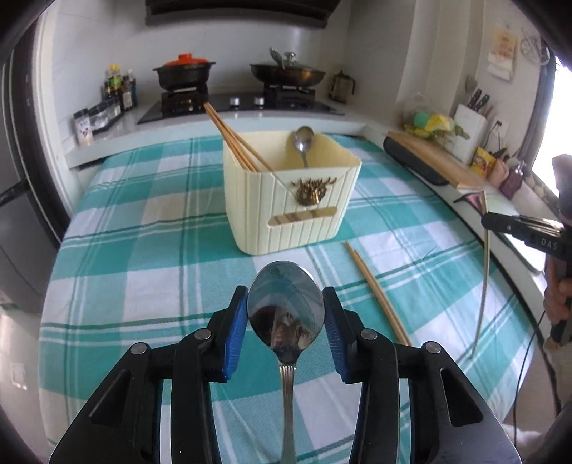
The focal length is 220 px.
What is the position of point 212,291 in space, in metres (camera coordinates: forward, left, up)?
(0.243, 0.083, -0.064)

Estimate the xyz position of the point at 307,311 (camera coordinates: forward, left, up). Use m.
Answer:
(0.098, -0.011, -0.035)

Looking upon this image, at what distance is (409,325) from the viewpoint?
0.23 meters

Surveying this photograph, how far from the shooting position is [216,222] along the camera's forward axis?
0.33m

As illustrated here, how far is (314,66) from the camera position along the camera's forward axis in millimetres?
943

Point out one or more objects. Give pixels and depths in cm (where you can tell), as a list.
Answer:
- knife block (469, 125)
- pan (287, 72): 63.1 cm
- cream utensil holder (291, 192): 23.2 cm
- metal spoon (285, 303): 10.0 cm
- black pot (184, 72): 54.8 cm

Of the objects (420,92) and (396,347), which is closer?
(396,347)

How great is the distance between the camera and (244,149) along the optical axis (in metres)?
0.29

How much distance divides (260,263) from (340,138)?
0.56 metres

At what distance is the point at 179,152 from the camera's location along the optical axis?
1.585 feet

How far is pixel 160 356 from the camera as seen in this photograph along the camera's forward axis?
0.07m

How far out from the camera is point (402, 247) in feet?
1.10

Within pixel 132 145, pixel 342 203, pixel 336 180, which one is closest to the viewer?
pixel 336 180

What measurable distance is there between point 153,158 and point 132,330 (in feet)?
1.42

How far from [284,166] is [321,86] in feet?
3.44

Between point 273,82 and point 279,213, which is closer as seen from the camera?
point 279,213

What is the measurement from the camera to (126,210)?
1.048 feet

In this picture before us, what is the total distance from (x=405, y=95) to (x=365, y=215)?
775mm
